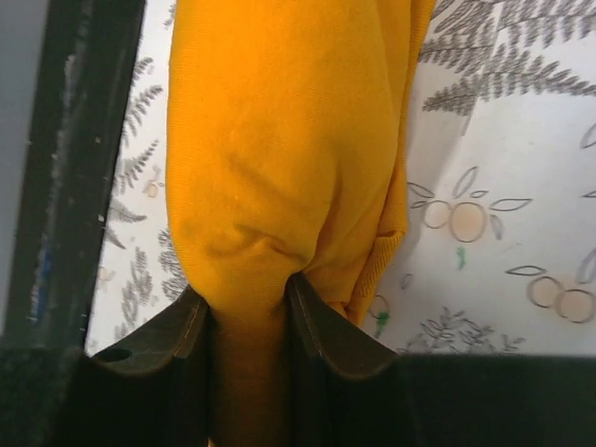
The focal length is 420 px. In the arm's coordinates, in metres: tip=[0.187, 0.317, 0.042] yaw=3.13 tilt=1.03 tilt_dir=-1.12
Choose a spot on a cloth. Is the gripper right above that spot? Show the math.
Cloth: pixel (293, 60)
Where the gripper would land: (297, 270)
Error right in the picture ≈ 0.038 m
Error up in the picture ≈ 0.058 m
Picture right, in the arm's axes = (cos(yaw), sin(yaw)) = (cos(3.13), sin(3.13)) = (-1.000, 0.012)
Picture up, in the arm's axes = (-sin(yaw), cos(yaw)) = (-0.012, -1.000)
Move = error right × picture right + error up × picture up = 0.038 × (-1.000, 0.012) + 0.058 × (-0.012, -1.000) = (-0.039, -0.058) m
Target = tip + move = (0.187, 0.317) + (-0.039, -0.058) = (0.148, 0.259) m
Length of the move = √((-0.039)² + (-0.058)²) = 0.070 m
Lined up (within 0.02 m)? 0.070 ≥ 0.02, so no
